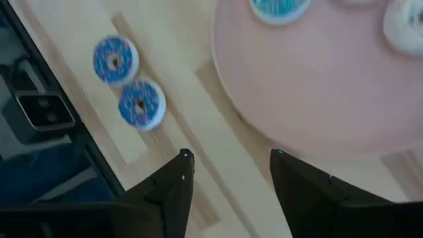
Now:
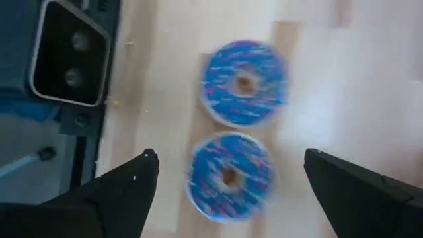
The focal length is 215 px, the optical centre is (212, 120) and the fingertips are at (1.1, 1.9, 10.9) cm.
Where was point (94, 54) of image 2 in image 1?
[55, 103]
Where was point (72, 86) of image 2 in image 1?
[53, 120]
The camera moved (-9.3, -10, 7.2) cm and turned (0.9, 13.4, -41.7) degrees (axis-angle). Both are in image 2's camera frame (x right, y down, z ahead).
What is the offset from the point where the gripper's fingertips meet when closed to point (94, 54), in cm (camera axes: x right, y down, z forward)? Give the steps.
Same point in image 1: (55, 103)
Lens distortion: small
With the camera's turn undone = (55, 103) rotated by (-0.9, -13.4, 41.7) degrees = (33, -37)
Disparity in y = -37 - 54 = -91 px
Pixels from centre = -37 - 120 = -157 px
Depth = (focal length * move down - pixels from centre * move ahead) / disparity = (215 * (-10) - (-157) * 7.2) / (-91) = (-2150 - (-1130.4)) / (-91) = -1019.6 / (-91) = 11.2 cm
Right of the camera = (x - centre x) * depth / focal length = (94 - 212) * 11.2 / 215 = -6.1 cm
Down from the camera = (y - centre y) * depth / focal length = (54 - 120) * 11.2 / 215 = -3.4 cm
From the fingertips = (right, down, depth) - fingertips = (-6.1, -3.4, 11.2) - (1.1, 1.9, 10.9) = (-7.2, -5.3, 0.3) cm
Between the fingers? no
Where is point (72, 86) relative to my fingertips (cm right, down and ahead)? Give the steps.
Same point in image 1: (53, 120)
Lens distortion: small
With the camera's turn undone = (53, 120) rotated by (-0.9, -13.4, 41.7) degrees = (15, -25)
Disparity in y = -25 - 86 = -111 px
Pixels from centre = -25 - 120 = -145 px
Depth = (focal length * move down - pixels from centre * move ahead) / disparity = (215 * (-10) - (-145) * 7.2) / (-111) = (-2150 - (-1044)) / (-111) = -1106 / (-111) = 10.0 cm
Right of the camera = (x - centre x) * depth / focal length = (72 - 212) * 10.0 / 215 = -6.5 cm
Down from the camera = (y - centre y) * depth / focal length = (86 - 120) * 10.0 / 215 = -1.6 cm
From the fingertips = (right, down, depth) - fingertips = (-6.5, -1.6, 10.0) - (1.1, 1.9, 10.9) = (-7.6, -3.5, -0.9) cm
Between the fingers? no
